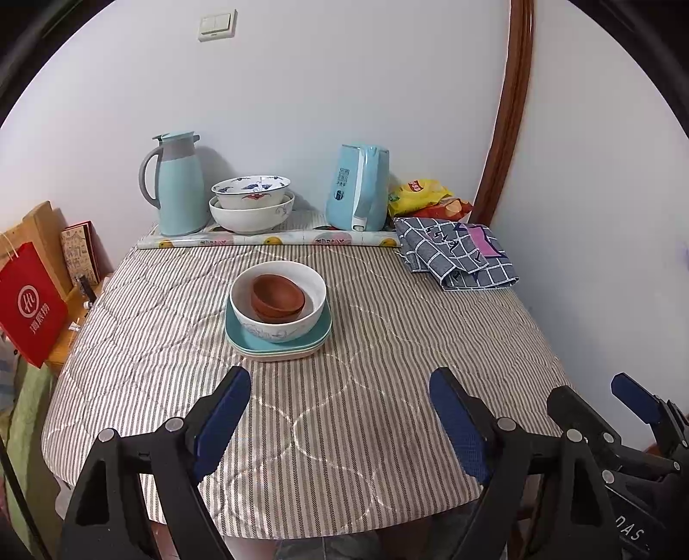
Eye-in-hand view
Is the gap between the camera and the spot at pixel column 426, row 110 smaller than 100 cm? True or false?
true
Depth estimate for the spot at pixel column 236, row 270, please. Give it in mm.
461 mm
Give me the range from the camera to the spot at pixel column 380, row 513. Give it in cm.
20.4 cm
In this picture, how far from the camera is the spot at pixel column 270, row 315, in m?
0.312 m
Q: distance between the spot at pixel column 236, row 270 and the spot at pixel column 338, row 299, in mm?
198 mm
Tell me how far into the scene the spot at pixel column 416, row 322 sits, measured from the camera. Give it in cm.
41.7 cm
